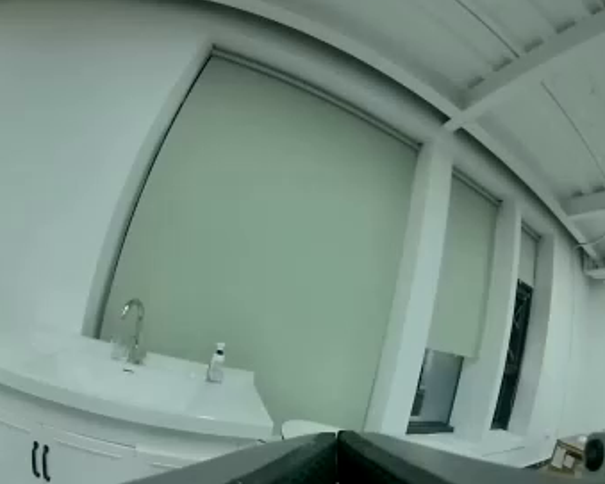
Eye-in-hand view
which one is more distant the surface at (284, 145) or the surface at (172, 402) -> The surface at (284, 145)
which one is more distant the surface at (573, 254) or the surface at (177, 281) -> The surface at (573, 254)
which one is more distant the surface at (520, 179) or the surface at (157, 193) -> The surface at (520, 179)
camera to the surface at (518, 358) distance pls
No need to be exact. -> 2.0 m
What distance is there between the surface at (172, 402) and the surface at (157, 193)? No need to be exact. -> 1.0 m
